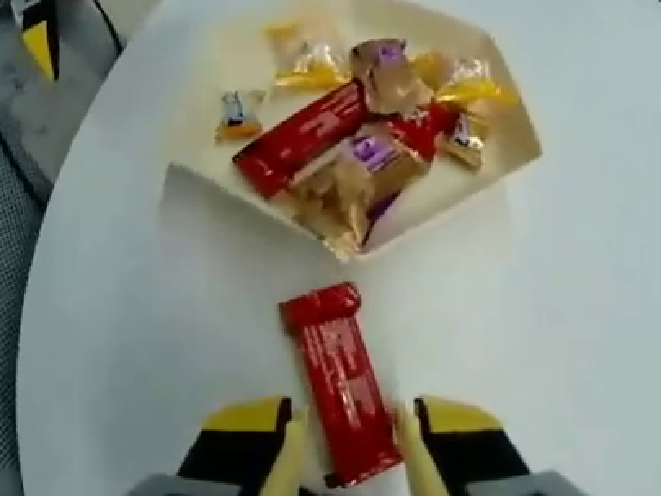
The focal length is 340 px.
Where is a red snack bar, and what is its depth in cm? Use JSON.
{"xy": [343, 382], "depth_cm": 13.6}
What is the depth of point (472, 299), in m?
0.162
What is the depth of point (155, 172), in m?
0.184
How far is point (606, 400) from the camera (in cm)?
14.2
